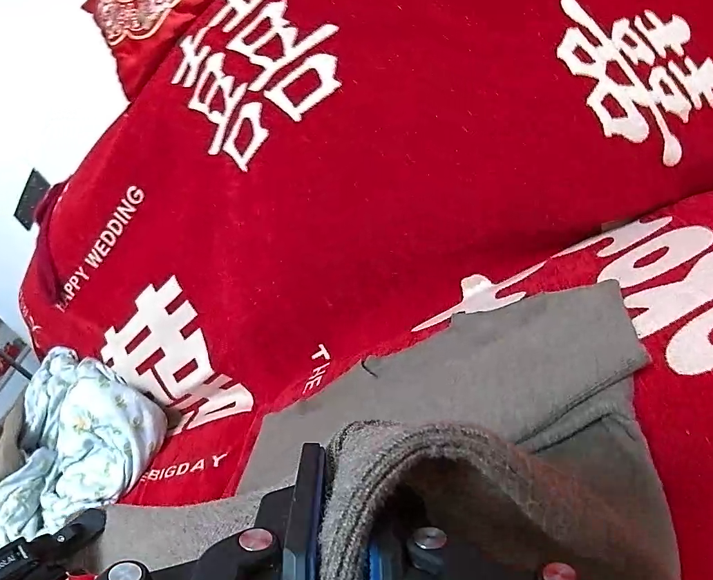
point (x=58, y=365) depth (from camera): 84 cm
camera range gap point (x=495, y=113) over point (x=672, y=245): 7 cm
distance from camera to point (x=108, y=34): 58 cm
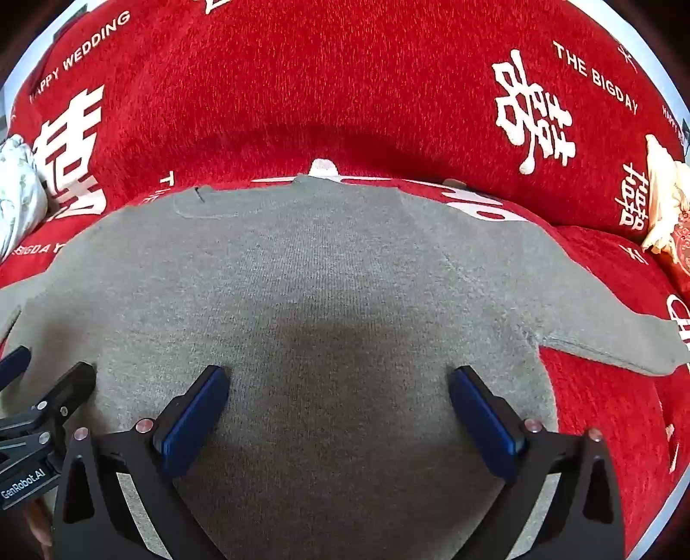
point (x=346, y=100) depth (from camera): 24 cm
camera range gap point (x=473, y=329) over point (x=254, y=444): 4 cm
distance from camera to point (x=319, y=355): 12 cm
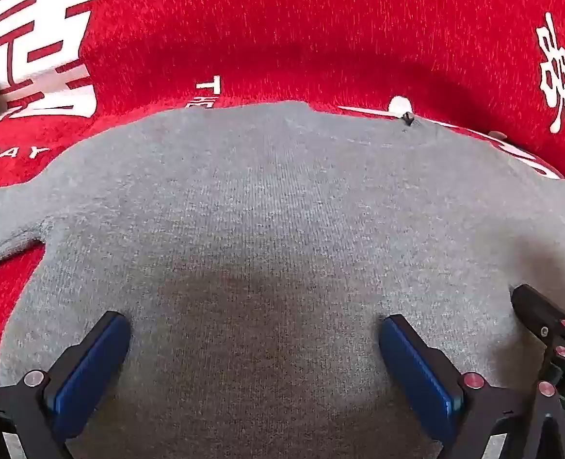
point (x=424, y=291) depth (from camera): 13 cm
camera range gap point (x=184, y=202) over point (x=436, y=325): 4 cm
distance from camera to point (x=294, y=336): 11 cm
